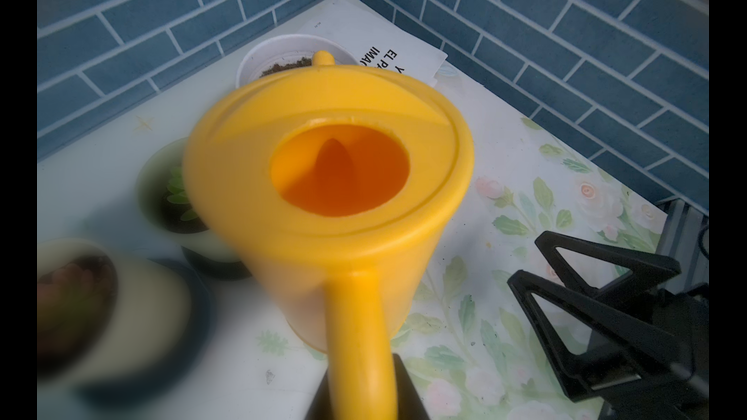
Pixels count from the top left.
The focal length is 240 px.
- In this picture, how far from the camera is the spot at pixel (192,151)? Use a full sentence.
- From the viewpoint of this photo, the spot at pixel (192,151) is 2.7 in away.
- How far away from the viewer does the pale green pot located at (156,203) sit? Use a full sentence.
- The range from the camera to the pale green pot located at (156,203) is 8.5 in.
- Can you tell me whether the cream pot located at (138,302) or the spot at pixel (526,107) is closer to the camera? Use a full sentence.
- Of the cream pot located at (138,302) and the spot at pixel (526,107), the one in front from the camera's view is the cream pot located at (138,302).
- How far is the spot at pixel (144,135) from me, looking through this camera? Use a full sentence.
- The distance between the lens and the spot at pixel (144,135) is 13.6 in.
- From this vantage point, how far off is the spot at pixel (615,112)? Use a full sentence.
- The spot at pixel (615,112) appears at a camera distance of 14.7 in.
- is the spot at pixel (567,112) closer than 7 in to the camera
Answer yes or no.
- no
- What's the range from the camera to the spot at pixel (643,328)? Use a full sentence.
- The spot at pixel (643,328) has a depth from the camera of 4.8 in.
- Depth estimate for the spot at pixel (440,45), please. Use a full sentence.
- The camera sees the spot at pixel (440,45) at a depth of 18.9 in.
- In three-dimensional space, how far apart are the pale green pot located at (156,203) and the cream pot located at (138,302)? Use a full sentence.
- The pale green pot located at (156,203) and the cream pot located at (138,302) sit about 3.3 in from each other.
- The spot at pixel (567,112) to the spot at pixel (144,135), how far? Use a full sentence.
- The spot at pixel (567,112) and the spot at pixel (144,135) sit about 27.0 in from each other.
